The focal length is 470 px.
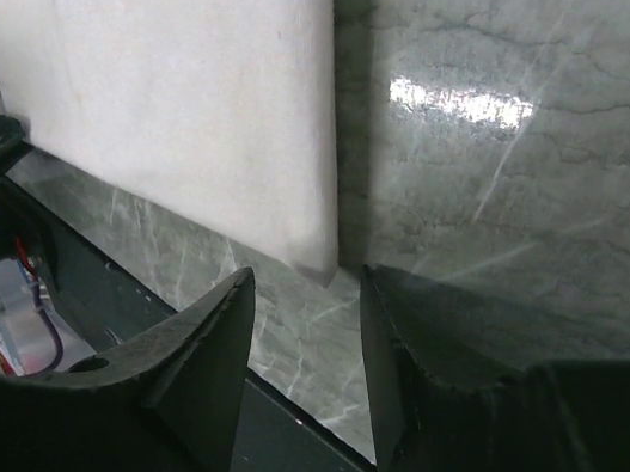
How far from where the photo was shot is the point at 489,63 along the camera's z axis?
0.100 m

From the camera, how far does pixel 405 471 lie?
0.230 feet

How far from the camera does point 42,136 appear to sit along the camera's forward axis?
0.268 meters

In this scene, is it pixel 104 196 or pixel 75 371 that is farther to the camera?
pixel 104 196

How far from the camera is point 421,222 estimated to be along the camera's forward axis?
12.8cm

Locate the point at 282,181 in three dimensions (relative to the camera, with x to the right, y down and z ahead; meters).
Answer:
(-0.010, -0.017, 0.144)

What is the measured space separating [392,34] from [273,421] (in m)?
0.188

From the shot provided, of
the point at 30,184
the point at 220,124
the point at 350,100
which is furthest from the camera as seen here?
the point at 30,184

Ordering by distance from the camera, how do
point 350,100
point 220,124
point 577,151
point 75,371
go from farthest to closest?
point 220,124 > point 350,100 > point 577,151 > point 75,371

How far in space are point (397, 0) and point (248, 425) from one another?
22.4cm

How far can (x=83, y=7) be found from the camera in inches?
7.52

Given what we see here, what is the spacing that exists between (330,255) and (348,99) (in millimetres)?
47

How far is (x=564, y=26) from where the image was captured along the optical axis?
0.087 m

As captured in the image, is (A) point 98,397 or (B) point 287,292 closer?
(A) point 98,397

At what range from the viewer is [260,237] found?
0.163 m

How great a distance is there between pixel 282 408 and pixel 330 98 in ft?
0.502

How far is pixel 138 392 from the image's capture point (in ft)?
0.201

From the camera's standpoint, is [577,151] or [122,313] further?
[122,313]

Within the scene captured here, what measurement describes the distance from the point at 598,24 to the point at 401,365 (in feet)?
0.234

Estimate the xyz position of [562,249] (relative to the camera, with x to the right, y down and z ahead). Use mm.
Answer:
(55, 3, 104)

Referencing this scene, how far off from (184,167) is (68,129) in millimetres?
104

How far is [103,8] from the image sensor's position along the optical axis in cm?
18.1

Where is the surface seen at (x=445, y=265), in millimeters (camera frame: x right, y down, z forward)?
(36, 8, 128)
